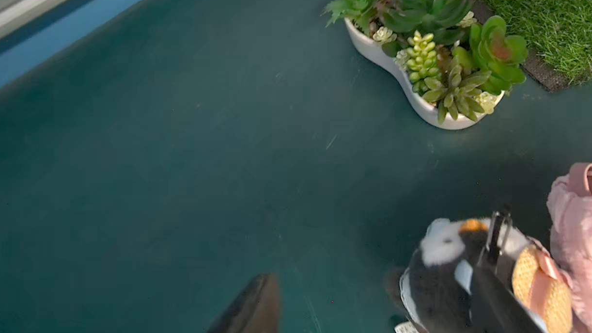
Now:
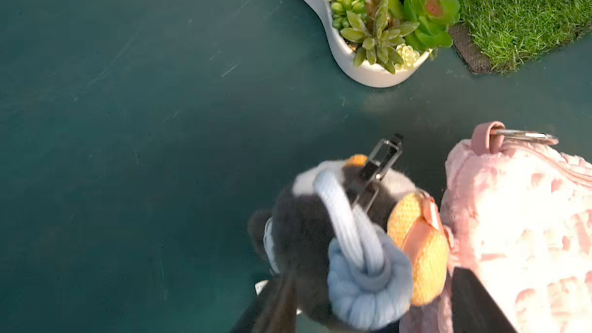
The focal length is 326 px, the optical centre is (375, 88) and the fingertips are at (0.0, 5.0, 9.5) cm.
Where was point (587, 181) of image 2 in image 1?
out of view
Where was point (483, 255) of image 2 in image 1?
out of view
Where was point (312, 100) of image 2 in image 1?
[404, 153]
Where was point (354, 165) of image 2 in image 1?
[469, 231]
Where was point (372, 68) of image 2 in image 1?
[455, 120]
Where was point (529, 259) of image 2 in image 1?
out of view
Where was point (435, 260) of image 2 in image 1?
[561, 308]
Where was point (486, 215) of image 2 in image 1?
out of view
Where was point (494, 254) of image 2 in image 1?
out of view
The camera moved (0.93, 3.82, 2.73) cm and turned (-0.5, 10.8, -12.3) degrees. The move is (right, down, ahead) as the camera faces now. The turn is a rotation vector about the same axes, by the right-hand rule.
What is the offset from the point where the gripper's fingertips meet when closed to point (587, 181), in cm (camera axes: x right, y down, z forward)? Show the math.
Same point in image 1: out of view, so can't triangulate
Depth: about 18.1 cm
Right of the camera: about 11.8 cm
Down from the camera: about 4.8 cm
Offset = (right, down, depth) - fingertips = (11.8, 4.8, 18.1) - (0.0, 5.0, 9.5) = (11.8, -0.2, 8.6) cm
Is that point where the fingertips would close? no
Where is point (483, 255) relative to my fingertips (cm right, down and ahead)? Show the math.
Same point in image 1: out of view, so can't triangulate
Depth: about 14.8 cm
Right of the camera: about 4.9 cm
Down from the camera: about 7.1 cm
Offset = (right, down, depth) - fingertips = (4.9, 7.1, 14.8) - (0.0, 5.0, 9.5) = (4.9, 2.1, 5.3) cm
Is that point where the fingertips would close? no
